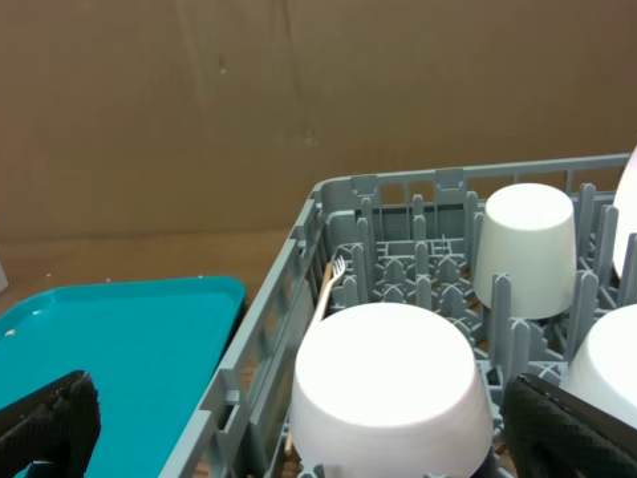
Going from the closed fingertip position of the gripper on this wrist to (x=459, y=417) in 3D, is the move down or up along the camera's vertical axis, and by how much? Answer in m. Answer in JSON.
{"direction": "down", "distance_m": 0.052}

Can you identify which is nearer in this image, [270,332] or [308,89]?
[270,332]

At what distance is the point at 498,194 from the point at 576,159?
177 mm

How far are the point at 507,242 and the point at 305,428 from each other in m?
0.19

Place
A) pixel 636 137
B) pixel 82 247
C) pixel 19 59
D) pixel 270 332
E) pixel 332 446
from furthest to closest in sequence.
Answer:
pixel 82 247, pixel 19 59, pixel 636 137, pixel 270 332, pixel 332 446

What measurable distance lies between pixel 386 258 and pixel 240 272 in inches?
7.45

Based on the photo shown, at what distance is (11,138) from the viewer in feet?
2.22

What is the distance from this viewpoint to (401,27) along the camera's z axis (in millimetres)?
517

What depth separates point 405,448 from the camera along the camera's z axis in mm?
203

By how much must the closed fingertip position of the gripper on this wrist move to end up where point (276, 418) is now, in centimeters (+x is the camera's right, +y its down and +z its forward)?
(-2.4, 8.6, 19.2)

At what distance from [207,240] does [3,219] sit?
16.51 inches

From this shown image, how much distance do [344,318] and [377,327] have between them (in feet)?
0.07

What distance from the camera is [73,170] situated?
683 mm

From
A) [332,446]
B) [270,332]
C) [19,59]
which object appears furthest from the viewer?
[19,59]

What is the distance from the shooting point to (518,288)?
322mm

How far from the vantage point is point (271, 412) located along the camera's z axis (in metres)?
0.28

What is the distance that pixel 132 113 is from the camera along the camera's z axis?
62.2cm

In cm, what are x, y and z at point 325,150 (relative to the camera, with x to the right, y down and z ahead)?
(0.9, -12.3, 60.0)

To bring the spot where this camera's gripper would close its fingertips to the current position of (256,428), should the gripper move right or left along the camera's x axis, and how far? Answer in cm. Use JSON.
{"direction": "left", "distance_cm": 3.3}

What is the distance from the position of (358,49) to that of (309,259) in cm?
28.7

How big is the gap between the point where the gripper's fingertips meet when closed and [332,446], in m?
0.14

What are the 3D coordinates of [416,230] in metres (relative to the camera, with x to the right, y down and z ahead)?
(0.111, -0.010, 0.499)

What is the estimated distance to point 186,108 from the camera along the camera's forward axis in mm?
605

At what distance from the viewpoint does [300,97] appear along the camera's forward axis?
1.881 ft

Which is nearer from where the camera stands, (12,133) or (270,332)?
(270,332)

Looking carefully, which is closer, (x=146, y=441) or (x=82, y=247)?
(x=146, y=441)

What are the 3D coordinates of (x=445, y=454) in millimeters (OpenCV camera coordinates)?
(60, 103, 208)
